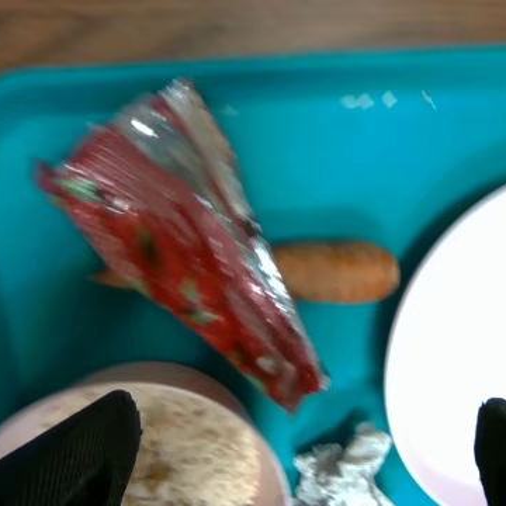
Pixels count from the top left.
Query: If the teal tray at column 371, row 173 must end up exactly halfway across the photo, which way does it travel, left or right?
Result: left
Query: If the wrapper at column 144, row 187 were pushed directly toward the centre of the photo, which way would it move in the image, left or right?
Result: right
